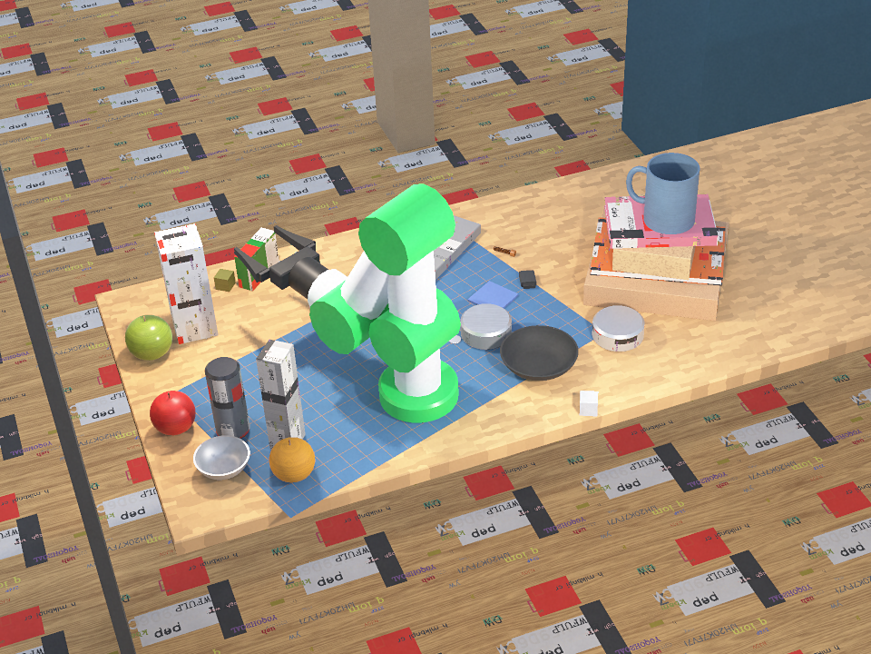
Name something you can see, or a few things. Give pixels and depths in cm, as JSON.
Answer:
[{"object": "bowl", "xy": [221, 457], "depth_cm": 221.6}]

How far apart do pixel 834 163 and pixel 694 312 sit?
55.2 cm

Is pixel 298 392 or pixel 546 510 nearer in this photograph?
pixel 298 392

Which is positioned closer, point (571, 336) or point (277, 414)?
point (277, 414)

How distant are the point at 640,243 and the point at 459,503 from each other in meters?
1.034

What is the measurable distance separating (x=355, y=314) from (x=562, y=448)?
1.278m

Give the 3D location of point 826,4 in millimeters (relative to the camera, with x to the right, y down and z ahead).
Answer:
(1028, -847, 3808)

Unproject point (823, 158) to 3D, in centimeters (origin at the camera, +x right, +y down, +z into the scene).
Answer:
(74.3, -32.2, 277.7)

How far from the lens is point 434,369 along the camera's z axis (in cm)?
223.7

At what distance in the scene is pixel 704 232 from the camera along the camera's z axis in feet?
7.911

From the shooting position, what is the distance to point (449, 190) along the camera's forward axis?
418.5cm

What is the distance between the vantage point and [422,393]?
225.5 cm

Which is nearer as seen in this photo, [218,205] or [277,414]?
[277,414]

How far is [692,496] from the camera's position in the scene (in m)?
3.240

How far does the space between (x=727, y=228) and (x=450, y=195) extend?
1.700 metres

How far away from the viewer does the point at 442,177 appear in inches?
166.78

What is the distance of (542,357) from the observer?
7.755ft

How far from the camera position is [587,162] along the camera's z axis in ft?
14.005
